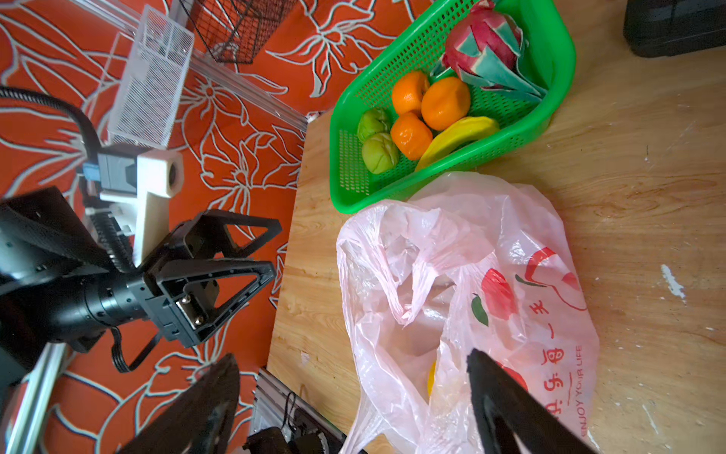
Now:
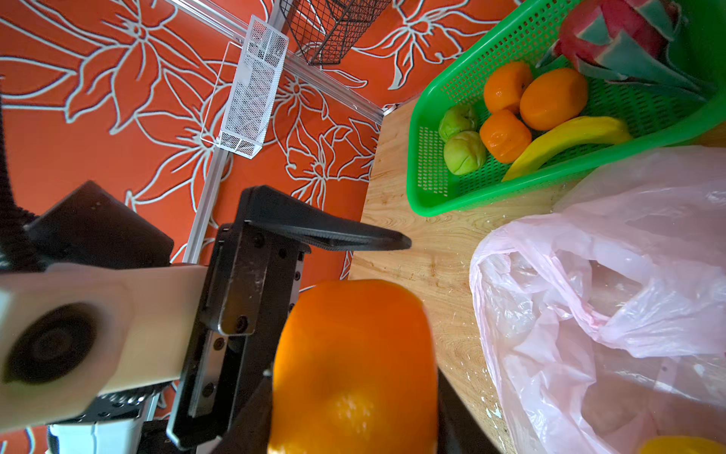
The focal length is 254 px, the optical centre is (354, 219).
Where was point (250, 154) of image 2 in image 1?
hidden
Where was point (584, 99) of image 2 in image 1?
[468, 104]
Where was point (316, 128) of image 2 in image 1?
[235, 134]
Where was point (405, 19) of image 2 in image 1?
[318, 28]
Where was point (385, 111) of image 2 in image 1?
[308, 119]
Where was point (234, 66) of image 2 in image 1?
[125, 60]
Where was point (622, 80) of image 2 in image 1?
[491, 87]
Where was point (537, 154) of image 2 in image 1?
[437, 150]
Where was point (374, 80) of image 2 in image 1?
[294, 87]
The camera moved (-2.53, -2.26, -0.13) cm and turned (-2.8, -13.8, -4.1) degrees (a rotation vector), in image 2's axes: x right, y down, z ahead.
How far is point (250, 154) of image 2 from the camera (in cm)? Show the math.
In image 1: hidden, so can't triangulate
Estimated depth ≈ 61.4 cm
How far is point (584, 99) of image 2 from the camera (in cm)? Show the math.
In image 1: (468, 104)
Lens distortion: small, but non-square pixels can throw off triangulation
Estimated depth ≈ 33.4 cm
